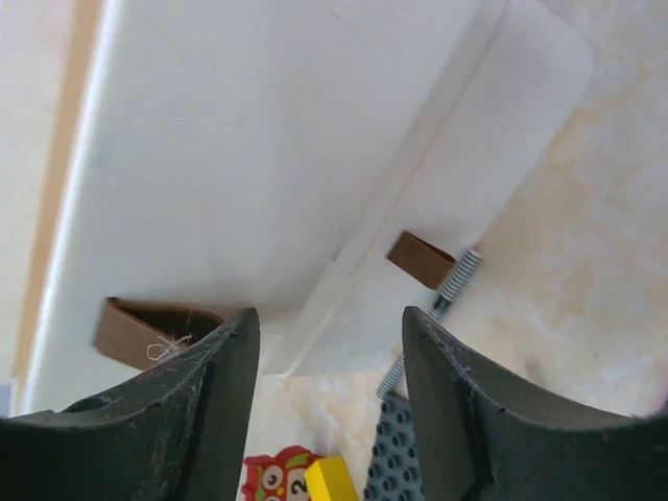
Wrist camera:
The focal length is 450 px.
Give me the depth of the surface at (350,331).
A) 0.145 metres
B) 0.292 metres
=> B
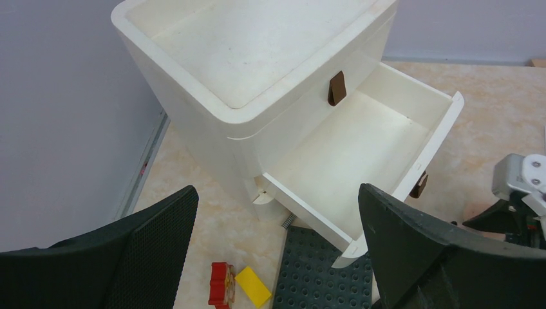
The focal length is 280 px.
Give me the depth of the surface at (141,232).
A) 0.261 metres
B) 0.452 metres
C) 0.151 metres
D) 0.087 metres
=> D
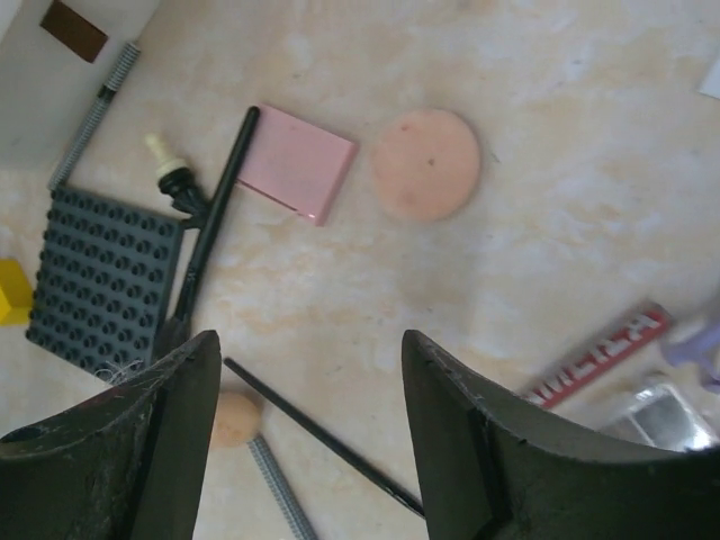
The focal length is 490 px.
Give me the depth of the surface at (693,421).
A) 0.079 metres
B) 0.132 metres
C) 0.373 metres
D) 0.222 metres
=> D
